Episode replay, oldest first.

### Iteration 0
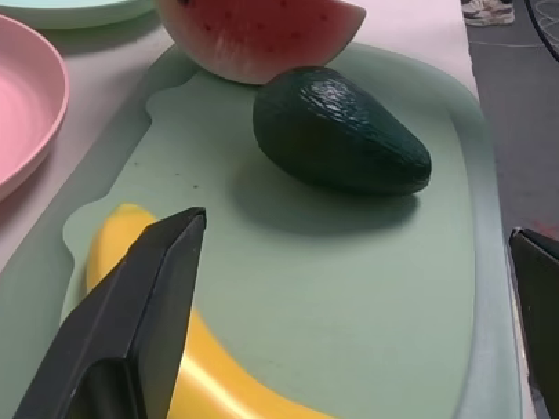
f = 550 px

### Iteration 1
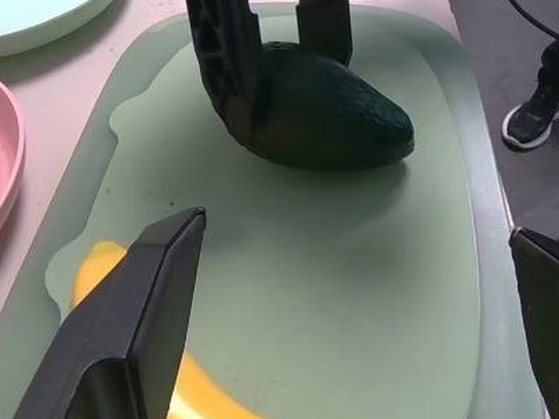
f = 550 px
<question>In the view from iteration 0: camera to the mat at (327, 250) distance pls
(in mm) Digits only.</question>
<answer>230</answer>
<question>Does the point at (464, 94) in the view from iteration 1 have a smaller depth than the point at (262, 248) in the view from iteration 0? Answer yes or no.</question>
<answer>no</answer>
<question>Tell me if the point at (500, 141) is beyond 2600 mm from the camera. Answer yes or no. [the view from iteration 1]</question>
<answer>no</answer>
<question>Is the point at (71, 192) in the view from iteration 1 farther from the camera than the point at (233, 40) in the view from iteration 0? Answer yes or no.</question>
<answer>no</answer>
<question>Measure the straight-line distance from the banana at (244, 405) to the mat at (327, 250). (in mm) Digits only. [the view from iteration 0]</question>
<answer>91</answer>
